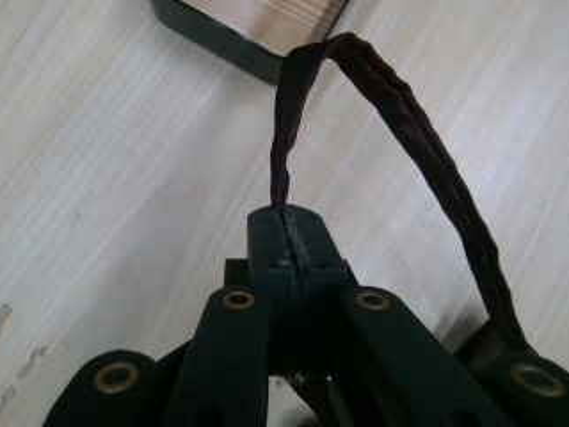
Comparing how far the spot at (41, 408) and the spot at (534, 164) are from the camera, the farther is the spot at (534, 164).
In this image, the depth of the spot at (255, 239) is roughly 10.4 cm.
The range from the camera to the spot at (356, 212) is 20.0 cm.
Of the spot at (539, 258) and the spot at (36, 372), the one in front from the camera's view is the spot at (36, 372).
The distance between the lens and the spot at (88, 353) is 17.7 cm.
